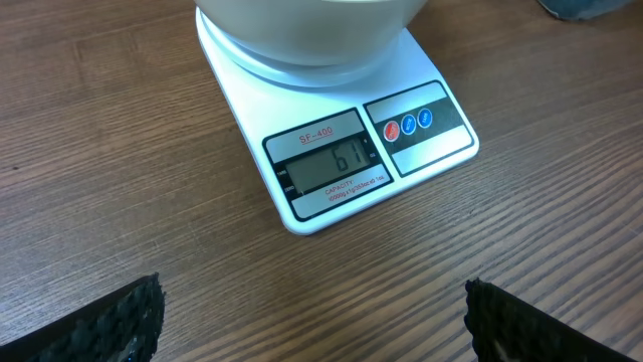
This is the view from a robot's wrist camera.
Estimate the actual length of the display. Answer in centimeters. 5.1 cm.
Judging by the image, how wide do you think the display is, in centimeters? 1.9 cm.
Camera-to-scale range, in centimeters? 21.4 cm.
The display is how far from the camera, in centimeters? 20.5 cm.
